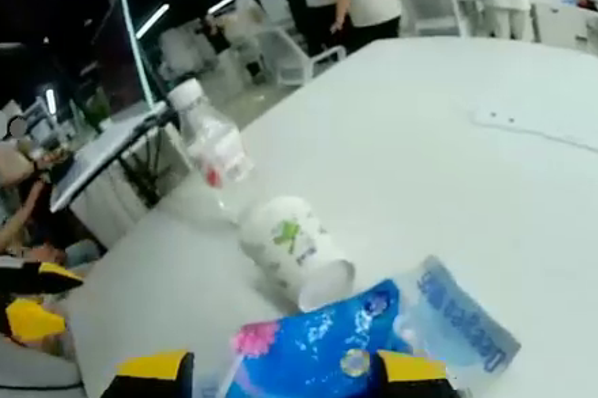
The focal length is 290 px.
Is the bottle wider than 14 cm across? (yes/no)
No.
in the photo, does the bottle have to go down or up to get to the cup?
down
